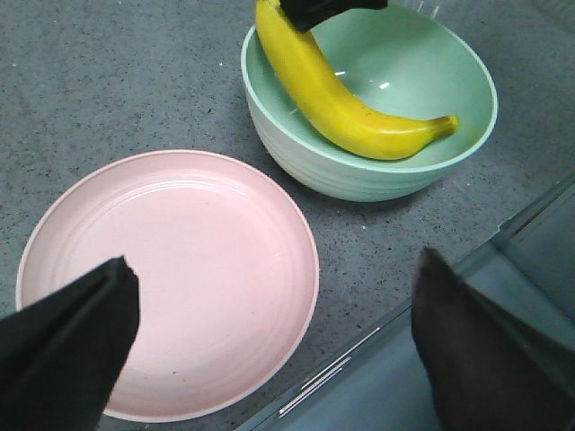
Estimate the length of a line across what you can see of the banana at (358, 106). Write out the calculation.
Actual size ≈ 15.3 cm
Opposite edges: (260, 42), (422, 148)
Size in the image = sqrt((422 - 260)^2 + (148 - 42)^2) = 194 px
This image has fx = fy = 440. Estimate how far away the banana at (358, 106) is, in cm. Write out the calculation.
Depth = focal length * actual size / size in the image = 440 * 15.3 / 194 = 34.7 cm
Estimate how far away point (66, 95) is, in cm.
40.7
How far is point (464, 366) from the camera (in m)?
0.086
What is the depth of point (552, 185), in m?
0.424
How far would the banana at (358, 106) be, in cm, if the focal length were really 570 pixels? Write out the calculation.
Depth = focal length * actual size / size in the image = 570 * 15.3 / 194 = 45.0 cm
